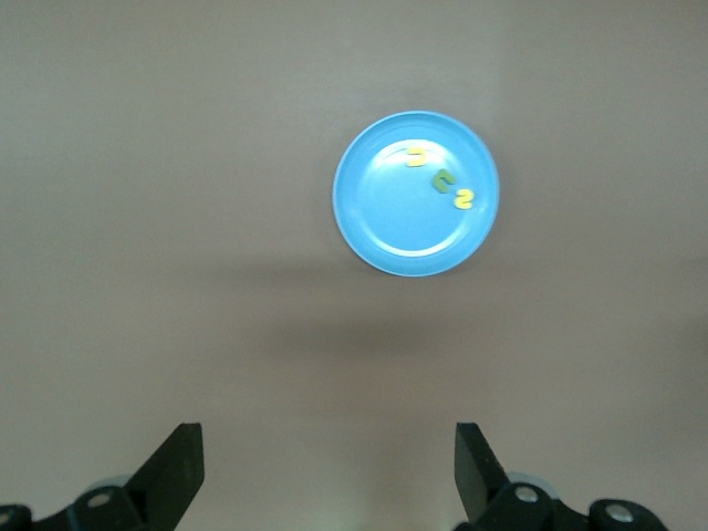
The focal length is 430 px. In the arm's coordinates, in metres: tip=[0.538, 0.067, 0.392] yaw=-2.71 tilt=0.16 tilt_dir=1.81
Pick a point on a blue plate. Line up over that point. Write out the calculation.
Blue plate: pixel (416, 183)
Where the gripper would land: (358, 245)
Offset right in the picture ≈ 0.073 m
Offset up in the picture ≈ 0.073 m
Picture right, in the arm's axes = (cos(yaw), sin(yaw)) = (cos(-2.71), sin(-2.71)) = (-0.908, -0.418)
Picture up, in the arm's axes = (-sin(yaw), cos(yaw)) = (0.418, -0.908)
Move = offset right · picture right + offset up · picture up = 0.073 · (-0.908, -0.418) + 0.073 · (0.418, -0.908) = (-0.036, -0.097) m
Goal = tip + move = (0.538, 0.067) + (-0.036, -0.097) = (0.502, -0.030) m
Distance to move = √((-0.036)² + (-0.097)²) = 0.103 m
Lined up before the move (within 0.02 m)? 0.103 ≥ 0.02, so no
